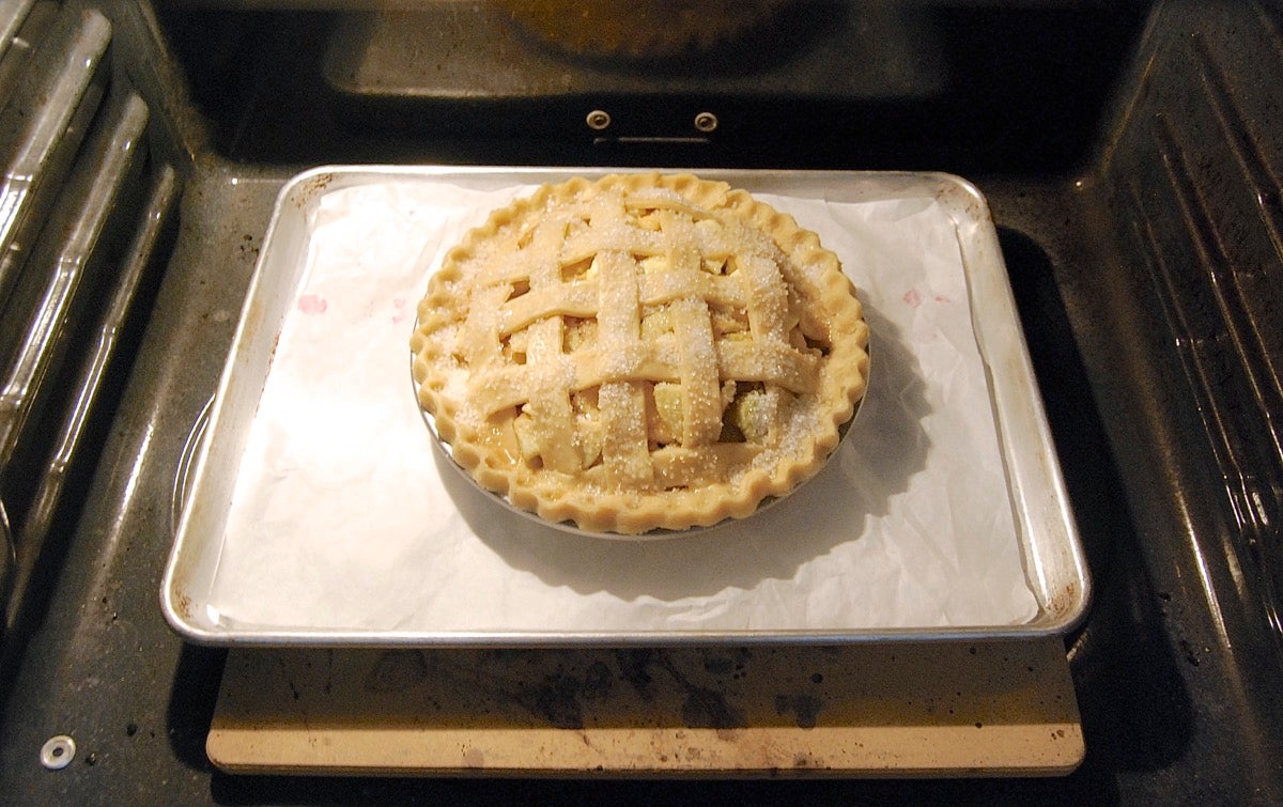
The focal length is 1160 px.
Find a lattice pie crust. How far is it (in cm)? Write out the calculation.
Pixel: (637, 354)
Edges: (411, 346), (865, 354)
Size in the image = sqrt((865 - 411)^2 + (354 - 346)^2) = 454 px
Real size ≈ 23.4 cm
Depth = focal length * real size / size in the image = 1160 * 23.4 / 454 = 59.8 cm
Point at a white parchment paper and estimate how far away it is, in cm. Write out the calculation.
Pixel: (519, 576)
Edges: (243, 461), (1000, 474)
Size in the image = sqrt((1000 - 243)^2 + (474 - 461)^2) = 757 px
Real size ≈ 40.1 cm
Depth = focal length * real size / size in the image = 1160 * 40.1 / 757 = 61.4 cm
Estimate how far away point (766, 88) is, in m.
0.75
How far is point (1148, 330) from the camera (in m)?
0.70
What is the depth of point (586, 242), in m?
0.62
